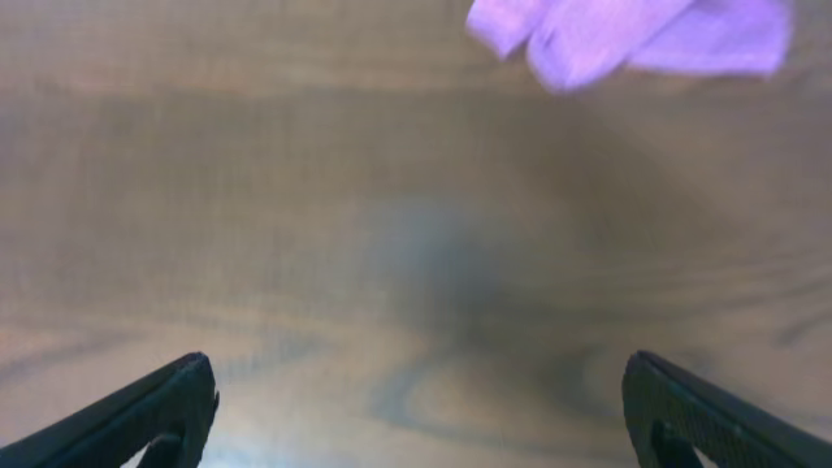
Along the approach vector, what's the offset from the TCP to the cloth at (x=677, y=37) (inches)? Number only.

10.7

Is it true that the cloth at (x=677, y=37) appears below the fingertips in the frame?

no

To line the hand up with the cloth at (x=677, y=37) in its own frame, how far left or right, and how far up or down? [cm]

19.5 right, then 7.4 up

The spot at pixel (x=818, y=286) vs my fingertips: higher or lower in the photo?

higher

